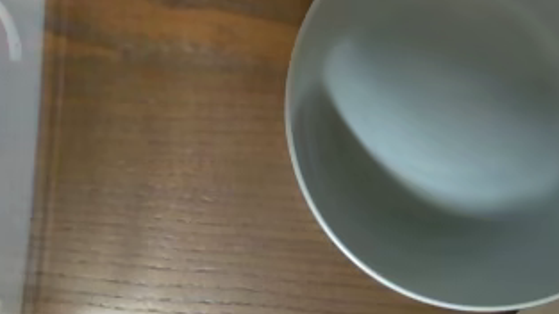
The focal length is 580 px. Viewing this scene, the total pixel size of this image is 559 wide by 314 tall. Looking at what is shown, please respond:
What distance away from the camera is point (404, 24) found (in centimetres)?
21.5

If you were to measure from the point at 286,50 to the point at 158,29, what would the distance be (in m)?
0.048

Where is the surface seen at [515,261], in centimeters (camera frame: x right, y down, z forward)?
(7.8, 3.5, 19.3)

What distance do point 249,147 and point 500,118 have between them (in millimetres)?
93

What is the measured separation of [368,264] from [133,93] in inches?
4.19

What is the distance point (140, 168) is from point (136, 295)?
0.159ft

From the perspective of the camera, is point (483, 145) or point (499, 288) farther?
point (483, 145)

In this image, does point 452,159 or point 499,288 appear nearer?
point 499,288

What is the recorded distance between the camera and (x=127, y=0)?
0.213 m

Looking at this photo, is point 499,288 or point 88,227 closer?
point 499,288

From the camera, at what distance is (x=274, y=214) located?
216 mm

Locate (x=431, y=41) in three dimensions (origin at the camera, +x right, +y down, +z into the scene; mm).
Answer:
(55, -42, 216)

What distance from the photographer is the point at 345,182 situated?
0.706ft

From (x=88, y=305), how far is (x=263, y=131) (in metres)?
0.094

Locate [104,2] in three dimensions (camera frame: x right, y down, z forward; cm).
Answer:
(-6.4, -5.6, 21.3)

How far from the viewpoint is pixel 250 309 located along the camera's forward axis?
0.712 feet

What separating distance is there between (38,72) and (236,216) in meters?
0.091

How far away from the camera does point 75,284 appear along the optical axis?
21.5cm

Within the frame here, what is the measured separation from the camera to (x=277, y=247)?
0.217m

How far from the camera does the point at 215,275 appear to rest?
21.6 cm

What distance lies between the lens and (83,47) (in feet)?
0.698
